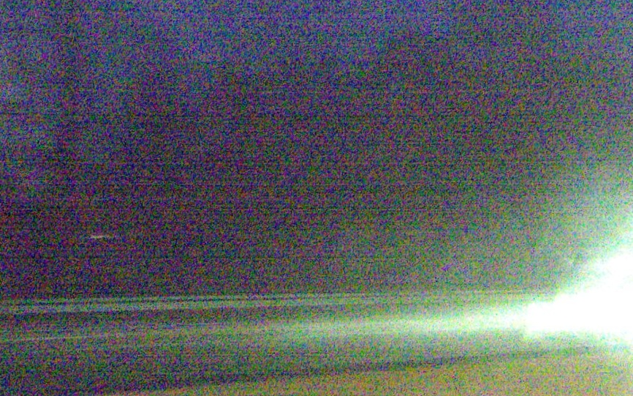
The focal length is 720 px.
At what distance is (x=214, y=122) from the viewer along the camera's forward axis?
49613 mm

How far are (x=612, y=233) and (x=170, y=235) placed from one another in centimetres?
4059

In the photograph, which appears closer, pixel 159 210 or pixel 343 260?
pixel 159 210

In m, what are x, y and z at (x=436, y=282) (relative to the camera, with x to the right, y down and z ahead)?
(7.17, 4.88, 42.72)

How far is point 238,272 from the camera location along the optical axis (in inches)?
1443

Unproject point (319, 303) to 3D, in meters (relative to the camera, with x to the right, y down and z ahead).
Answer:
(0.12, 4.85, 34.15)

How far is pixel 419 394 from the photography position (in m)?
3.55

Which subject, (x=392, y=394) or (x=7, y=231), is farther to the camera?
(x=7, y=231)

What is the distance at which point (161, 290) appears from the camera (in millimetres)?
30059

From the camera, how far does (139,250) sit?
3516 centimetres

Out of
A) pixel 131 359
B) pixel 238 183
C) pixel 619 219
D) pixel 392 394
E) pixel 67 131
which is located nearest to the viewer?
pixel 392 394

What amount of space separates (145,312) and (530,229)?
36.0 meters

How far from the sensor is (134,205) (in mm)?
38039

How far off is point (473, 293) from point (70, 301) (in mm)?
21312

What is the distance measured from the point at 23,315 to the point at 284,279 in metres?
13.7

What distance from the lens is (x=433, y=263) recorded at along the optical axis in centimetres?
4515

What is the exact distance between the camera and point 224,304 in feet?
105

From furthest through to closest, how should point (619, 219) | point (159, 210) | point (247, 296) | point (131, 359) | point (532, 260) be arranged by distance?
point (619, 219), point (532, 260), point (159, 210), point (247, 296), point (131, 359)

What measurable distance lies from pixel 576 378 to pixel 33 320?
26.4 m

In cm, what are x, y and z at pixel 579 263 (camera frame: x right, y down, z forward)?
(2033, 486, 5574)

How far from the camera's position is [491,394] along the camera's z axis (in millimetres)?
3779

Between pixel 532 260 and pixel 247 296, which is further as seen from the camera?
pixel 532 260

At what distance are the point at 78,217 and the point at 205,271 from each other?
7.00 m
